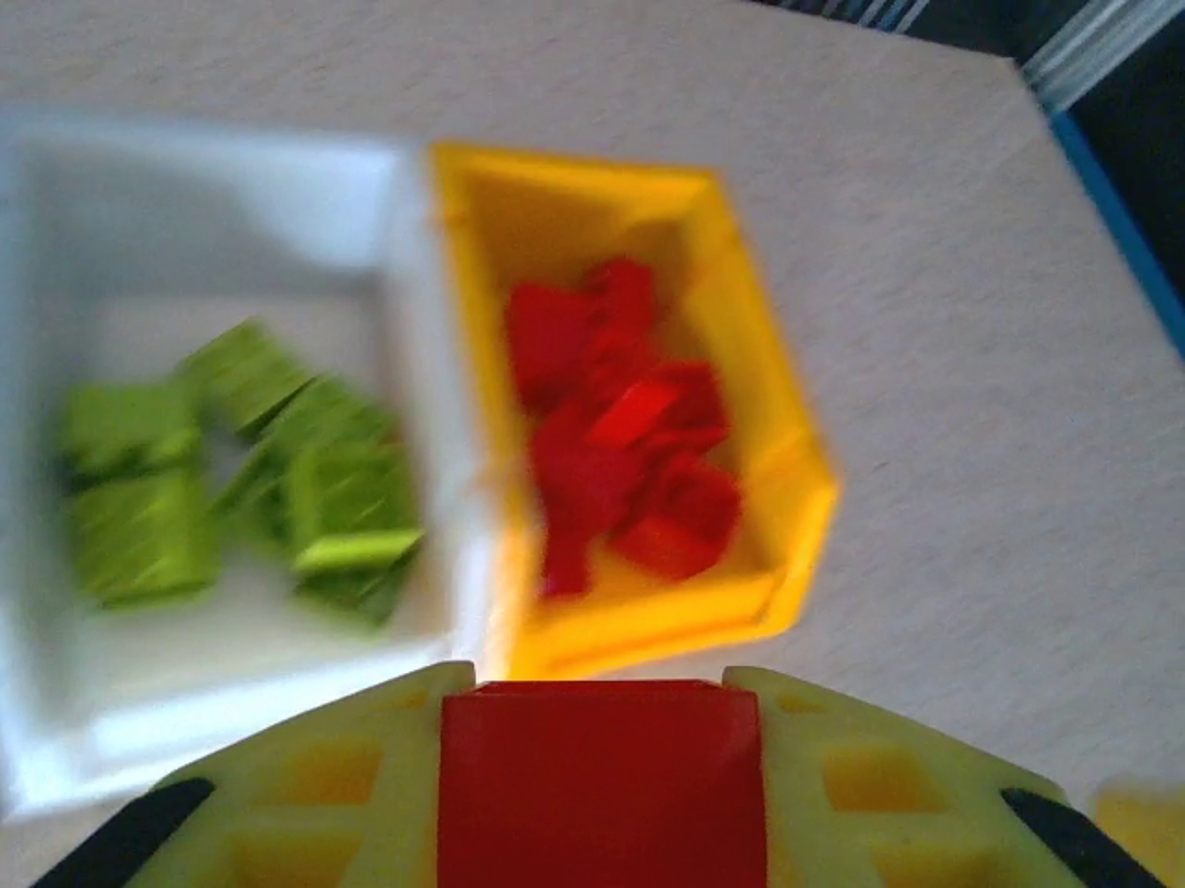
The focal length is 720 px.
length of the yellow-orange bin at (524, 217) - 18.0 centimetres
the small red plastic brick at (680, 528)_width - 3.5 centimetres
